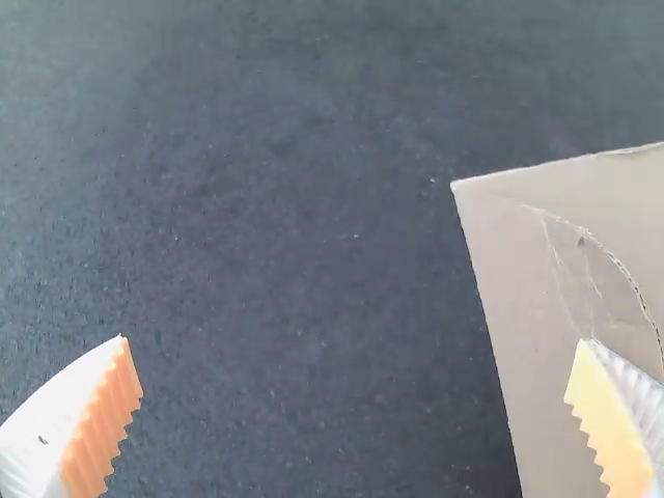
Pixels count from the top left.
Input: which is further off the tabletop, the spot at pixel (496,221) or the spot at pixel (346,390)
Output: spot at pixel (496,221)
